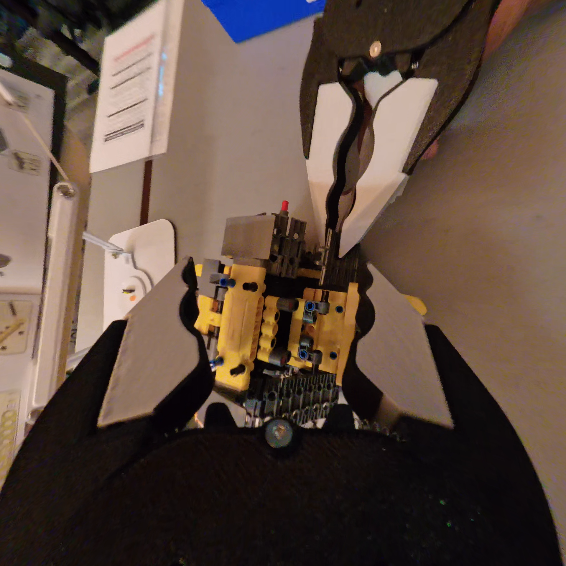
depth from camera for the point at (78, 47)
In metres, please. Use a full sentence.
The estimated depth of the point at (78, 47) from the camera is 1.612 m.
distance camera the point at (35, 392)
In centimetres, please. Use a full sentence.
The point at (35, 392) lies at roughly 19.3 cm from the camera.
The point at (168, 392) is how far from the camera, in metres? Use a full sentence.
The point at (168, 392) has a depth from the camera of 0.063 m.
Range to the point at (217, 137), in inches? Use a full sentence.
The point at (217, 137) has a depth from the camera of 12.9 in.
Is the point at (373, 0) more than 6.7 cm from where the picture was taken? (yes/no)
yes
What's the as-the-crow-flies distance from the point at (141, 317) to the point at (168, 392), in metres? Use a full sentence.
The point at (141, 317) and the point at (168, 392) sit about 0.038 m from each other.
